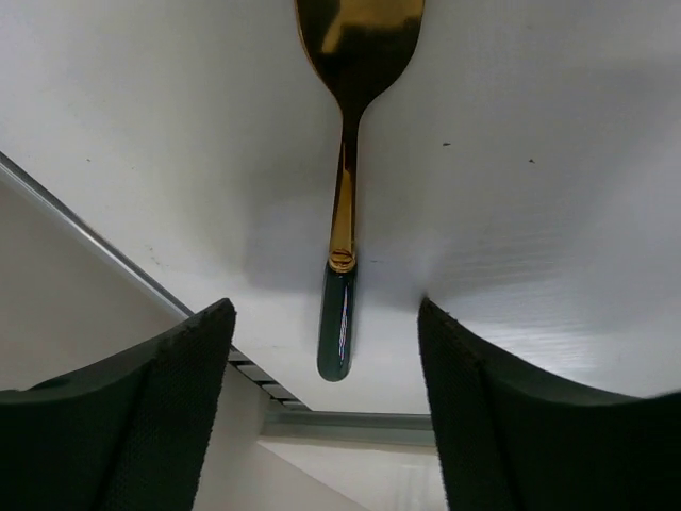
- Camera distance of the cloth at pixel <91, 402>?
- I can't spot any cloth.
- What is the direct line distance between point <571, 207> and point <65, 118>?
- 135 mm.
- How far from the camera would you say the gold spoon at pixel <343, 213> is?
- 116 mm.
